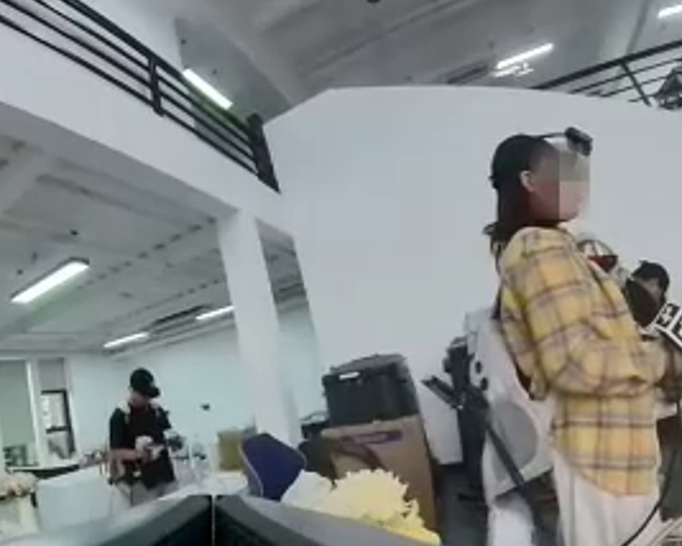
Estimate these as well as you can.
So how far away from us is the surface at (149, 264) in this picture?
=> 3.70 meters
How far off is the surface at (231, 195) from whoever took this picture?
=> 2.79 meters
I want the one farther from the camera, the surface at (228, 394) or the surface at (448, 435).
=> the surface at (228, 394)
Between the surface at (453, 521) and the surface at (185, 366), which is further from where the shot was taken?
=> the surface at (185, 366)
Please report the distance between the lens and the surface at (121, 110).
=> 1.87 meters
Tell me how far it is between the surface at (121, 110) and the surface at (228, 394).
=> 4.97 meters
